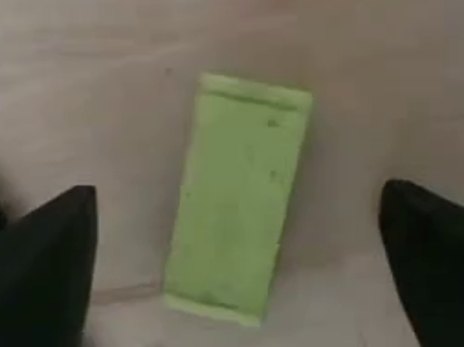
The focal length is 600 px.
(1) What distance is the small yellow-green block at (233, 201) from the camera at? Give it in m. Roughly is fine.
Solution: Somewhere near 0.11 m.
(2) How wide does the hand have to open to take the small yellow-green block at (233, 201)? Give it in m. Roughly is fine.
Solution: Best guess: 0.02 m.
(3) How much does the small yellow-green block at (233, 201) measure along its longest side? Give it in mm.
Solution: 46 mm or so.
